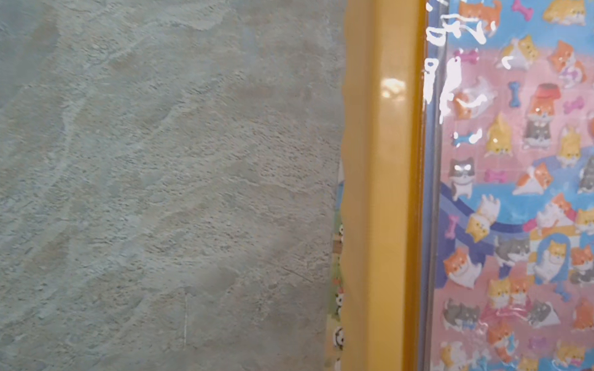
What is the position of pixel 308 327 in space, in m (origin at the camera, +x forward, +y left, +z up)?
(0.196, -0.007, -0.061)

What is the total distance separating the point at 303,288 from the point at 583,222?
126 millimetres

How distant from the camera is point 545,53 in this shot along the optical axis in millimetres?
124

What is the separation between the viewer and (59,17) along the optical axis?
0.270 m

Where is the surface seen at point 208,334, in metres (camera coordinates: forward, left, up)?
(0.198, 0.036, -0.061)

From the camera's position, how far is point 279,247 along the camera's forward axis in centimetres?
21.2

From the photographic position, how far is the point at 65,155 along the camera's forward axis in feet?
0.770

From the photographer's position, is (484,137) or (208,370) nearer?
(484,137)

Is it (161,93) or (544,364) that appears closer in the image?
(544,364)

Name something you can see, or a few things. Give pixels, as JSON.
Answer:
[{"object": "box", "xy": [385, 77]}]

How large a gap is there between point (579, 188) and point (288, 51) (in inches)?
7.21

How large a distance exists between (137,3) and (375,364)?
0.268 meters

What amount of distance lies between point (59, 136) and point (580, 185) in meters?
0.245

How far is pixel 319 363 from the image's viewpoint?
190 millimetres

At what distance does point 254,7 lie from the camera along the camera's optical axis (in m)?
0.274

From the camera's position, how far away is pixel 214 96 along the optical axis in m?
0.248

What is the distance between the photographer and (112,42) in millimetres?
263

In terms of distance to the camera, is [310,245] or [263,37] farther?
[263,37]
